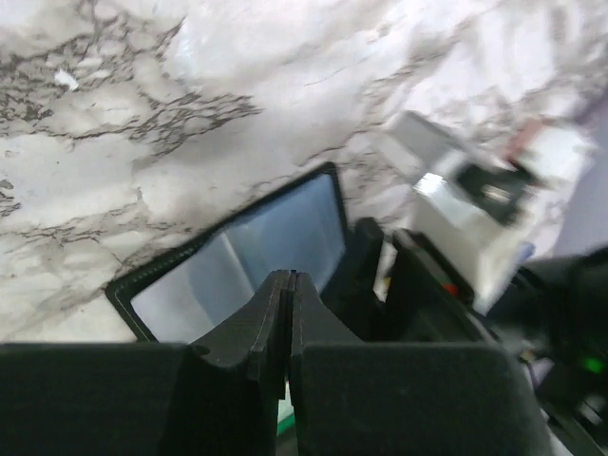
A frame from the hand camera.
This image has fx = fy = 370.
Prompt: Depth estimate for the spot at (297,142), please. Round it.
Response: Close to 23 centimeters.

Prompt: What is the direct line distance between the spot at (398,150) and the spot at (161,294)? Round it.
Response: 15 centimeters or so.

Prompt: What's the length of the vector from the spot at (25,94) to the spot at (466,134)? Round it.
Response: I'd say 33 centimeters.

